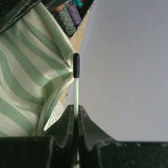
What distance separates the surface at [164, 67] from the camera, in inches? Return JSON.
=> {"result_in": 22.4}
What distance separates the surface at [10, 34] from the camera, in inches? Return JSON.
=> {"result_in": 4.9}
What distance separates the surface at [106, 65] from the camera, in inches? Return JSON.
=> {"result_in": 25.9}
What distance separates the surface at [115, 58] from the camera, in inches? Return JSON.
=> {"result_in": 25.5}
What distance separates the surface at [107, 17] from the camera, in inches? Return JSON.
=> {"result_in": 27.3}
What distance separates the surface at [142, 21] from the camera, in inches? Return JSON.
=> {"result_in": 24.8}
